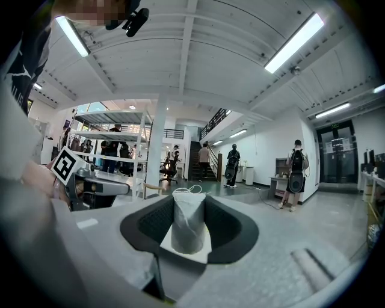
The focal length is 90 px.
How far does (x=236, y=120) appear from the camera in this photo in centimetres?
301.2

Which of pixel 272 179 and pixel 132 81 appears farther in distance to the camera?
pixel 272 179

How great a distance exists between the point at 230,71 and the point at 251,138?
3.180 m

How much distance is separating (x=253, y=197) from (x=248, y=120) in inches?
115.26

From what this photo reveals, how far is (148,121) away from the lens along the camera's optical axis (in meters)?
1.854

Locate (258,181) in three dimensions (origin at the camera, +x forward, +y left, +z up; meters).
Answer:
(3.052, -2.688, -1.169)

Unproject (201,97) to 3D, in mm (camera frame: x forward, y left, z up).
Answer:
(2147, -267, 1430)

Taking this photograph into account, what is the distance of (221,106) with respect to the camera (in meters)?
2.326

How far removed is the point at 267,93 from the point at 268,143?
1.916m

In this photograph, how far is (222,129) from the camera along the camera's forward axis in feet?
13.338

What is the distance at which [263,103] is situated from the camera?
2.156m

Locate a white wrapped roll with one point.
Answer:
(188, 226)

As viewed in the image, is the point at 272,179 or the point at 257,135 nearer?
the point at 272,179

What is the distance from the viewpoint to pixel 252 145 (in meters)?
3.571

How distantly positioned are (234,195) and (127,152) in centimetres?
317.8

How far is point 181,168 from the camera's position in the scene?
455.8cm

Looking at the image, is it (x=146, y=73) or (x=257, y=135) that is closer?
(x=146, y=73)

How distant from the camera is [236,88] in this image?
6.081 ft
